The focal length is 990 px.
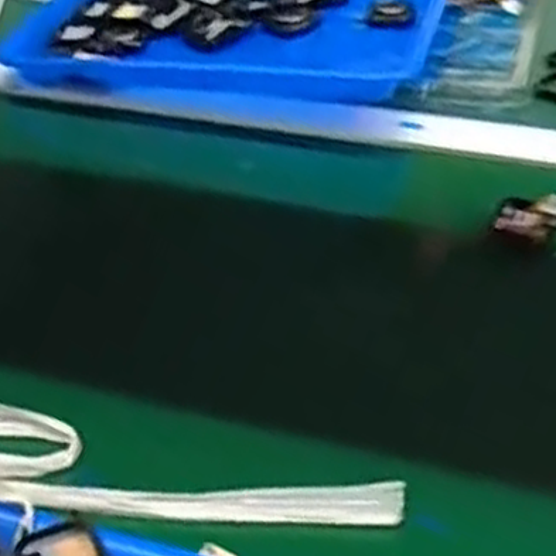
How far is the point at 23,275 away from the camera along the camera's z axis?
1.33m

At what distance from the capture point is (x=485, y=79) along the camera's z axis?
2.612 feet

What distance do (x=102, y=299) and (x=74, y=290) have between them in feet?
0.18

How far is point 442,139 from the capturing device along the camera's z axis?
743mm

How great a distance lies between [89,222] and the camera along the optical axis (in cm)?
134.3

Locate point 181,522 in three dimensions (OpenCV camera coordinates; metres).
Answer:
(-0.043, 0.111, 0.440)

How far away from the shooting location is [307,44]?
31.88 inches

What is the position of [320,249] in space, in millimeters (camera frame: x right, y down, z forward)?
(55, -36, 1347)

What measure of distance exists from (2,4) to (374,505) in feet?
2.05

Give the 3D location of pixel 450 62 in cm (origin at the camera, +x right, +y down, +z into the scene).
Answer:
(13.3, -16.7, 81.5)

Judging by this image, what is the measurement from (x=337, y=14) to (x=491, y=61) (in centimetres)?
12.7

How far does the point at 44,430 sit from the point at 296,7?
1.533 ft

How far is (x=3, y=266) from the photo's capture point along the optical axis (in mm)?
1309

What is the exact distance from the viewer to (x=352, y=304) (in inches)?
54.70

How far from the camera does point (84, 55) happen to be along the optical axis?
0.77m

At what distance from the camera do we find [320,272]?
1.35 meters

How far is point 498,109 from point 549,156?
0.193 ft
